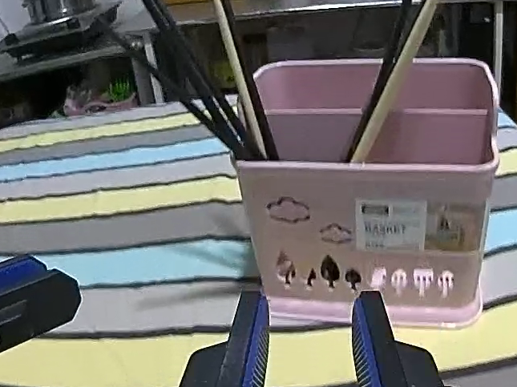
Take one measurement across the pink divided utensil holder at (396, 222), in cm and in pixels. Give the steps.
True span: about 13.6 cm
Edges: (239, 184), (489, 194)
Span in the image = sqrt((489 - 239)^2 + (194 - 184)^2) = 250 px
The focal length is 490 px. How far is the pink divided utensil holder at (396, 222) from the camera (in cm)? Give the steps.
Depth = focal length * true span / span in the image = 490 * 13.6 / 250 = 26.7 cm
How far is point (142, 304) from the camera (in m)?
0.330
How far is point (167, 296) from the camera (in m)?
0.338
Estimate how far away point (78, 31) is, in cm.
124.5
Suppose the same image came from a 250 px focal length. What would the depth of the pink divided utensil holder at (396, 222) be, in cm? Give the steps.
Depth = focal length * true span / span in the image = 250 * 13.6 / 250 = 13.6 cm
